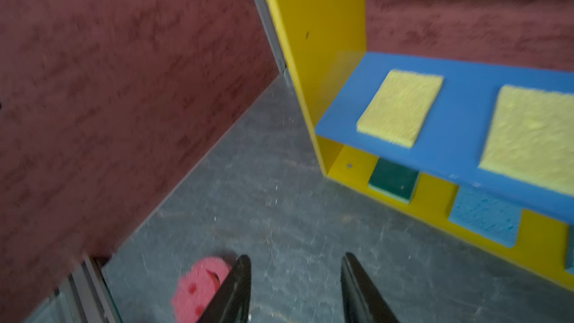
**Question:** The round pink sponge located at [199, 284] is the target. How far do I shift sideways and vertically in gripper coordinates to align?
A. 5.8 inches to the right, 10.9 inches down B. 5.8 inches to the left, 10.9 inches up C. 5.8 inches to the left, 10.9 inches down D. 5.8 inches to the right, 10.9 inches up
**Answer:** C

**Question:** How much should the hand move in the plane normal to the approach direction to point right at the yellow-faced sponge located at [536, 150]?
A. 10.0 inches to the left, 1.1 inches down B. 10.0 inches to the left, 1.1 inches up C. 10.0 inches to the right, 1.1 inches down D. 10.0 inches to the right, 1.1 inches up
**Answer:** C

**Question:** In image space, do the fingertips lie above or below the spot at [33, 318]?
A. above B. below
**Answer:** A

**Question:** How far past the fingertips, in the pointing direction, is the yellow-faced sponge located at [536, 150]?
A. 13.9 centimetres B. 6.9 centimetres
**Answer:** A

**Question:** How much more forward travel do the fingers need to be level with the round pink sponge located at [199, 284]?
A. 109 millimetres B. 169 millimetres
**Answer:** B

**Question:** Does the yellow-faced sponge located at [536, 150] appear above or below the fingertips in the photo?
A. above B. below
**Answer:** A

